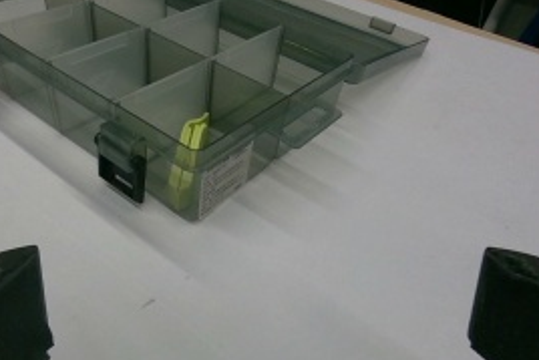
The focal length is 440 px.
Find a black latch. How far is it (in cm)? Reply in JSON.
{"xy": [121, 149], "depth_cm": 18.2}
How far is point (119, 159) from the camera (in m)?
0.185
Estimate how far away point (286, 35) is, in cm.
25.5
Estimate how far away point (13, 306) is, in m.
0.074
